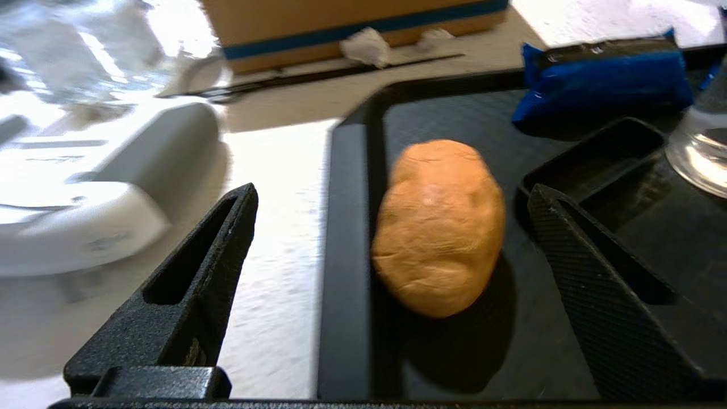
camera to the blue packet @ (602,79) distance pls
Reply in plain English. The depth is 0.241 meters.
How far off is the black tray @ (346,256) from whoever took this picture? Reply in plain English. I'd say 0.192 meters.
Say whether the spot at pixel (706,275) sits closer to the lens than the spot at pixel (417,28) does. yes
How far from the camera would you say the spot at pixel (496,34) is? Reply in plain English. 0.352 meters or so.
